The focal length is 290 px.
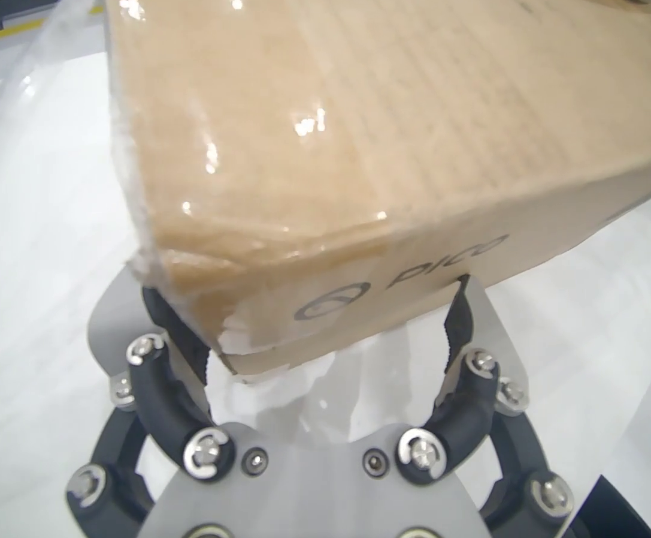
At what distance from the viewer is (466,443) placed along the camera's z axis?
0.067 m

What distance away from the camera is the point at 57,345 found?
16.8 cm

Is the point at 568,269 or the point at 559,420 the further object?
the point at 568,269

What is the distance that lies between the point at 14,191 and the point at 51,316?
0.124 metres

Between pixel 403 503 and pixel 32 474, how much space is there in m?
0.207

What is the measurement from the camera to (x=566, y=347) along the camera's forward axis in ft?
0.768

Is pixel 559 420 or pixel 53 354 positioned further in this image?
pixel 559 420

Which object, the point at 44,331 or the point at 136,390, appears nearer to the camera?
the point at 136,390

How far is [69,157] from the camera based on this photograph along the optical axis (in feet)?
0.754

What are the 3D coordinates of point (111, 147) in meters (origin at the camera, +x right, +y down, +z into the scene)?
(-0.195, -0.110, 0.241)

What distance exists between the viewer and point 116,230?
209 millimetres

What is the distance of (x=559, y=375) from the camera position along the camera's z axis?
0.728 ft

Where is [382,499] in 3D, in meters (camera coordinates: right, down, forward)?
(0.010, 0.042, 0.052)

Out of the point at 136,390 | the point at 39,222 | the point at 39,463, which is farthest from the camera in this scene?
the point at 39,222

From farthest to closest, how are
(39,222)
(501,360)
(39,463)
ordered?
(39,222)
(39,463)
(501,360)

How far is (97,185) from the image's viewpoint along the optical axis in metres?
0.223

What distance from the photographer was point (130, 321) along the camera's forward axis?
0.080 metres

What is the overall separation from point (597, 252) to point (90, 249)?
1.515 ft

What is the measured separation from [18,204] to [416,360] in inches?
12.96

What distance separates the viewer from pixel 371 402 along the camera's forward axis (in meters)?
0.189

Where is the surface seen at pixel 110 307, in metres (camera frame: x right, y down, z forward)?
(-0.064, 0.012, 0.081)

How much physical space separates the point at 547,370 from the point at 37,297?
375 millimetres

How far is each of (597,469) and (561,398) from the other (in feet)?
0.178
